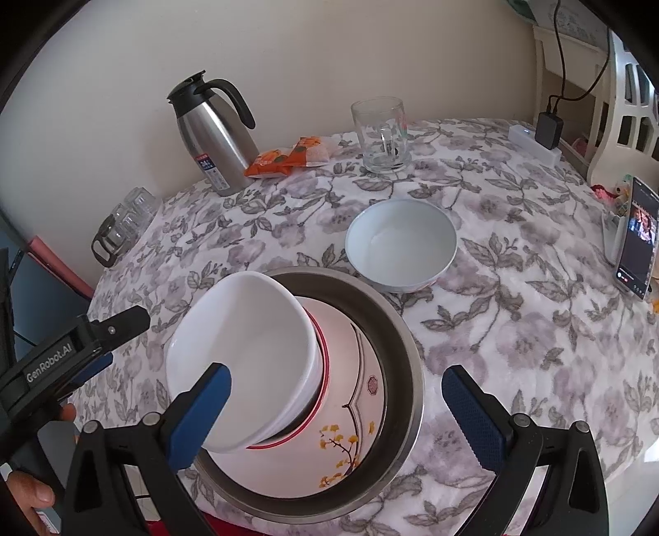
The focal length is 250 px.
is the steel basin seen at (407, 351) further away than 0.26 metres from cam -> Nope
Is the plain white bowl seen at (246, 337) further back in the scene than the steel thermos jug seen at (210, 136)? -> Nope
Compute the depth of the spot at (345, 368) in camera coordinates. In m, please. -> Roughly 0.205 metres.
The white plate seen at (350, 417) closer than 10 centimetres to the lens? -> Nope
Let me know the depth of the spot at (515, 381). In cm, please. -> About 18.6 centimetres from the camera.
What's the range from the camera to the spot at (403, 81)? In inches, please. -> Roughly 15.5 inches.
